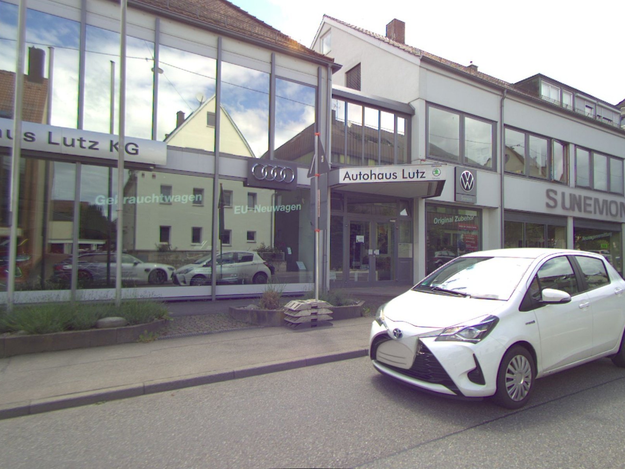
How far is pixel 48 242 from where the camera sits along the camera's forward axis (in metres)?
7.73

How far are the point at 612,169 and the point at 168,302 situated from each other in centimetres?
2359

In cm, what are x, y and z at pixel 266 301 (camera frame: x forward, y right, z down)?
(759, -91, 126)

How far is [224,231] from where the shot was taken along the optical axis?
19.5 metres

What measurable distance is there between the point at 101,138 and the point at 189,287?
3.63 meters

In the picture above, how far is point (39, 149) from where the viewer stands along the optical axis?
297 inches

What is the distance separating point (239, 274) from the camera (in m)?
10.8

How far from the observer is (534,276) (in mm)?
4213

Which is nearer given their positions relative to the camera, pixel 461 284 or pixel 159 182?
pixel 461 284

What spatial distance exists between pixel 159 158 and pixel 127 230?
1554cm

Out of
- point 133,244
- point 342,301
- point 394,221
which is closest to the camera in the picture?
point 342,301

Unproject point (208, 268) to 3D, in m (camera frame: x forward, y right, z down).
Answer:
(10.20, -2.77, 0.87)

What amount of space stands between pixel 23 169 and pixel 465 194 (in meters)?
14.2

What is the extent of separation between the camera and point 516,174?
15.9 meters

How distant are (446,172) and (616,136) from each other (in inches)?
530

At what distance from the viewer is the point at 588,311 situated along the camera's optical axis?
445 cm

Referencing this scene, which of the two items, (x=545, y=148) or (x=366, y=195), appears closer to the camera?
(x=366, y=195)

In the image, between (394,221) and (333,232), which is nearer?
(394,221)

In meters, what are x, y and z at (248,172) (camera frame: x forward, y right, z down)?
(9.78, -1.63, -1.50)

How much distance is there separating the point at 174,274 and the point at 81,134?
1167cm

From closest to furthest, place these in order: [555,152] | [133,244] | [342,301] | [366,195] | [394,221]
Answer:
1. [342,301]
2. [394,221]
3. [366,195]
4. [555,152]
5. [133,244]

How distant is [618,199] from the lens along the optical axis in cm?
2003

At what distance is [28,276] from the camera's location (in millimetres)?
7598
